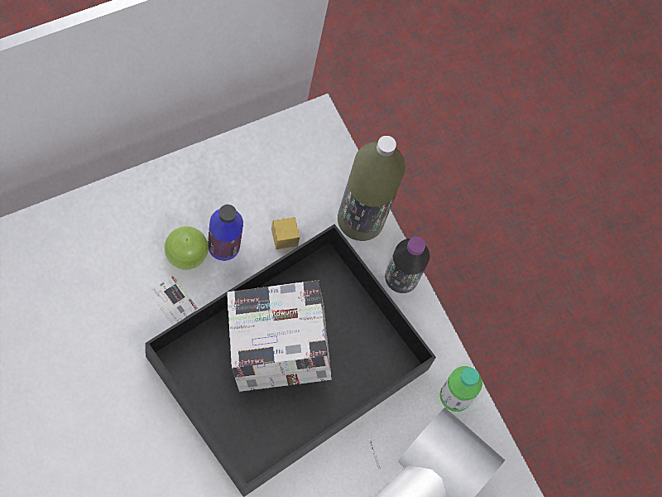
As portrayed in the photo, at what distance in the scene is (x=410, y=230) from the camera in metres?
3.303

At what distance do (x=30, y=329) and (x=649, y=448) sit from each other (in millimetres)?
1533

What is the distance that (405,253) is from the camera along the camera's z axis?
2.355 meters

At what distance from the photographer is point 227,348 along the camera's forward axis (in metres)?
2.387

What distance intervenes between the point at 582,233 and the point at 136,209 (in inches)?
51.89

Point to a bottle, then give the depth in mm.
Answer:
[371,189], 2294 mm

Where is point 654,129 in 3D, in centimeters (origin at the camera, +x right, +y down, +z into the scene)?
(83.3, -30.5, 349.3)

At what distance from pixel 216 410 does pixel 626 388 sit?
1.251m

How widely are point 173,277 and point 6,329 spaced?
0.304 m

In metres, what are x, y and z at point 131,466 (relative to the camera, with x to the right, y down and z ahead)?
(-0.336, 0.368, 2.292)

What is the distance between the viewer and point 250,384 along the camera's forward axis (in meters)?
2.303

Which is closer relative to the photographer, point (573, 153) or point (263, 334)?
point (263, 334)

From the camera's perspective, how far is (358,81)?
344.3 centimetres

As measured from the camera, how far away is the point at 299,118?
2579 mm

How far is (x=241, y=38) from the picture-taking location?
7.926ft

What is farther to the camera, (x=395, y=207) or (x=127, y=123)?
(x=395, y=207)

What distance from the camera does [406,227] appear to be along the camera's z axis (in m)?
3.305

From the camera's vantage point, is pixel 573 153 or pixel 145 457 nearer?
pixel 145 457
